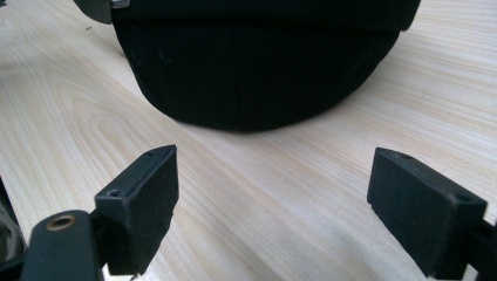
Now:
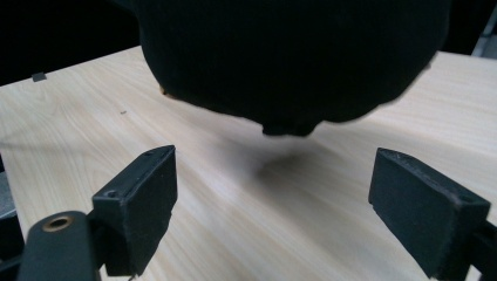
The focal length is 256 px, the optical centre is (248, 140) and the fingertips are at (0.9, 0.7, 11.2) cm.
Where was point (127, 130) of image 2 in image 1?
[93, 43]
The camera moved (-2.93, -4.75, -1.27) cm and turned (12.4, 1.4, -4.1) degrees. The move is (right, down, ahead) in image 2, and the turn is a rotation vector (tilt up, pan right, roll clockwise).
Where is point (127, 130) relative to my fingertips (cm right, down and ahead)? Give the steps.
Match in image 1: (93, 43)
Lens distortion: small
With the camera's turn undone = (93, 43) rotated by (-12.4, -1.4, 4.1) degrees = (99, 91)
Disparity in y = 91 - 130 = -39 px
Pixels from centre = 91 - 140 = -49 px
Depth = (focal length × move down - pixels from centre × move ahead) / disparity = (256 × (-4.75) - (-49) × (-1.27)) / (-39) = (-1216 - 62.23) / (-39) = -1278.23 / (-39) = 32.8 cm
Right of the camera = (x - centre x) × depth / focal length = (127 - 248) × 32.8 / 256 = -15.5 cm
Down from the camera = (y - centre y) × depth / focal length = (130 - 140) × 32.8 / 256 = -1.3 cm
From the fingertips = (right, down, depth) - fingertips = (-15.5, -1.3, 32.8) - (0.9, 0.7, 11.2) = (-16.4, -2.0, 21.6) cm
Between the fingers? no
